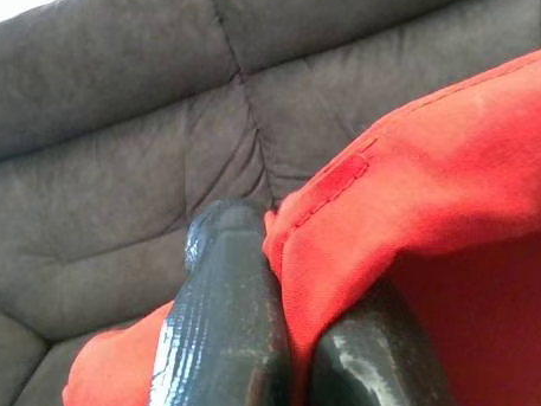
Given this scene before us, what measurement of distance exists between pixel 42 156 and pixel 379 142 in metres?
0.810

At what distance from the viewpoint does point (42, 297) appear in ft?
2.602

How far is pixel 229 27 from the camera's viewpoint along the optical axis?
0.696 m

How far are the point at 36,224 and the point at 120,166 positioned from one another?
0.176 m

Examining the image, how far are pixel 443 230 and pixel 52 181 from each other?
80.2 centimetres

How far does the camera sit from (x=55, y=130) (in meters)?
0.751

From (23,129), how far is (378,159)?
0.802 meters

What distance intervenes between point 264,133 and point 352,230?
0.684m

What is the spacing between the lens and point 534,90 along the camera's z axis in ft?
0.208

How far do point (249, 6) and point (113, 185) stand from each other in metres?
0.344

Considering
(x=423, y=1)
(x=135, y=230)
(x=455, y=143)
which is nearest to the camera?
(x=455, y=143)

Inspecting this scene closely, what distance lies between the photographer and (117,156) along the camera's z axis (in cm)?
75.3

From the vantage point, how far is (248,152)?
743mm

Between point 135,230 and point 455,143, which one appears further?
point 135,230

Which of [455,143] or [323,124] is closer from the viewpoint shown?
[455,143]

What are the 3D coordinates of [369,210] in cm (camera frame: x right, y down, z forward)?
(1.3, 0.1, 6.3)

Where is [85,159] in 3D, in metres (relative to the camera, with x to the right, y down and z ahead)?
(-0.298, -0.071, 0.760)

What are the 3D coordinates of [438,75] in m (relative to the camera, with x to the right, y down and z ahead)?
(0.230, -0.176, 0.665)

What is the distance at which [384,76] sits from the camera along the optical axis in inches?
26.75

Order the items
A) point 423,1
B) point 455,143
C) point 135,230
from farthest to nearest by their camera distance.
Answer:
point 135,230 → point 423,1 → point 455,143

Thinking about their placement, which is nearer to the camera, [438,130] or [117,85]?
[438,130]

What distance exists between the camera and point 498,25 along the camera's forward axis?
652 mm

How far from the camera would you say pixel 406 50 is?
673 millimetres
